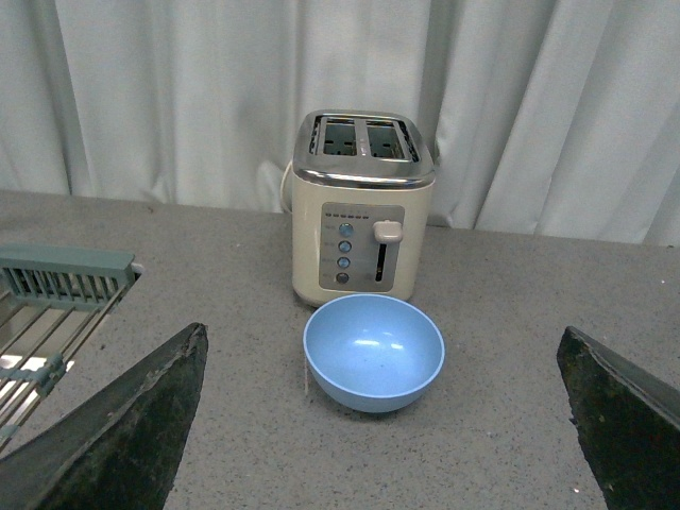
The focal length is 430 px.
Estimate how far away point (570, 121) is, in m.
0.596
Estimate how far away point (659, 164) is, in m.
0.635
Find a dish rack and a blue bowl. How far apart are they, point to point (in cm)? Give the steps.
Dish rack: pixel (60, 291), depth ~ 60.9 cm
Blue bowl: pixel (374, 350), depth ~ 46.2 cm
Gap across the image ~ 44.6 cm
Depth gap = 60.9 - 46.2 = 14.7 cm
Distance = sqrt(gap across the image**2 + depth gap**2) = sqrt(44.6**2 + 14.7**2) = 47.0 cm
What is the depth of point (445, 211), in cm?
70.1
